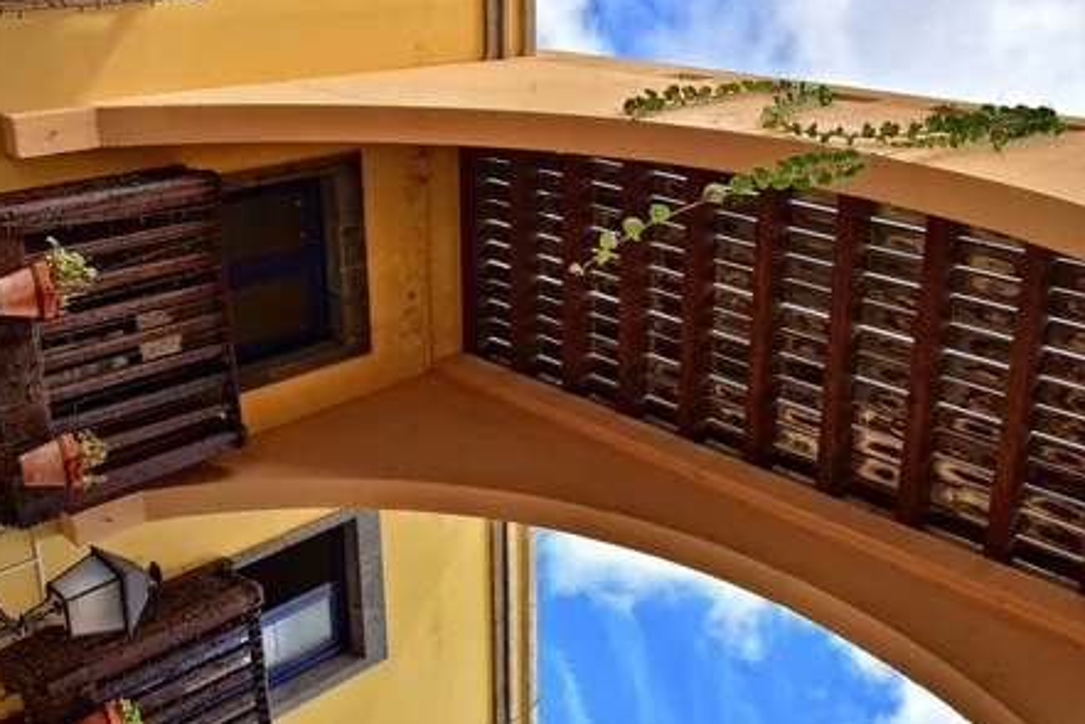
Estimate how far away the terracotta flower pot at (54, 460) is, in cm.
432.8
